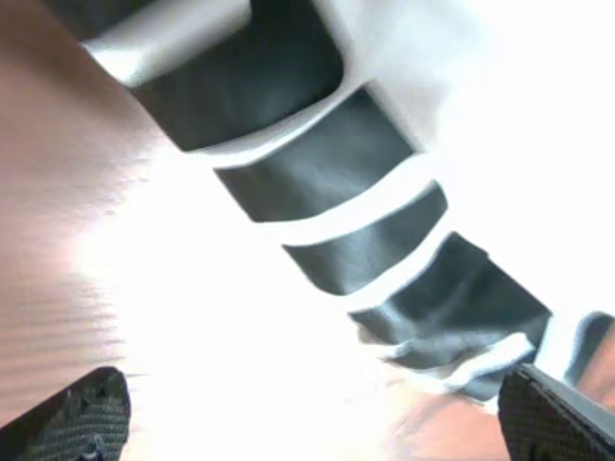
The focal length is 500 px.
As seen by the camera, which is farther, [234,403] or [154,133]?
[234,403]

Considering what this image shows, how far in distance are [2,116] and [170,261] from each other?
0.06 meters

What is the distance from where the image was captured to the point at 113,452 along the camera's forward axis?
90 mm

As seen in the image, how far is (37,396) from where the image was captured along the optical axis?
17.7 cm

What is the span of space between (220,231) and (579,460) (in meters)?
0.12

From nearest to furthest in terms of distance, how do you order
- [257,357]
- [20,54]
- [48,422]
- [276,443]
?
[48,422]
[20,54]
[257,357]
[276,443]

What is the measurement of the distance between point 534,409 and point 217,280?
4.38 inches

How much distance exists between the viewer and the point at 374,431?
218 mm

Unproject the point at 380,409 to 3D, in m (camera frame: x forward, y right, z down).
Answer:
(0.213, 0.031, 0.077)

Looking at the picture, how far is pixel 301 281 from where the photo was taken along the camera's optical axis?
17.6cm

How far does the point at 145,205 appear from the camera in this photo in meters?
0.15

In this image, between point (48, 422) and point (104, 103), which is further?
point (104, 103)

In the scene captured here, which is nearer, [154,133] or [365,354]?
[154,133]

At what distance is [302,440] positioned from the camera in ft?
0.70

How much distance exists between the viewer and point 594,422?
0.225 feet

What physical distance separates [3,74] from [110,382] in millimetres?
91

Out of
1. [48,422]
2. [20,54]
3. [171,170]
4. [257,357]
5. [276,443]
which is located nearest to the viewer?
[48,422]

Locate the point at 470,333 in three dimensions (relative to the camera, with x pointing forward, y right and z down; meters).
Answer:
(0.133, 0.044, 0.028)

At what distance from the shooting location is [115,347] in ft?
0.57

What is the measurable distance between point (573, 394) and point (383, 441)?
0.16 m

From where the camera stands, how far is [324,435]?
21.4 cm

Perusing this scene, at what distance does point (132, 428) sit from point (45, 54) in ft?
0.45

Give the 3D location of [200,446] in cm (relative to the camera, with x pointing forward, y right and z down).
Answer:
(20.3, -4.3, 8.7)
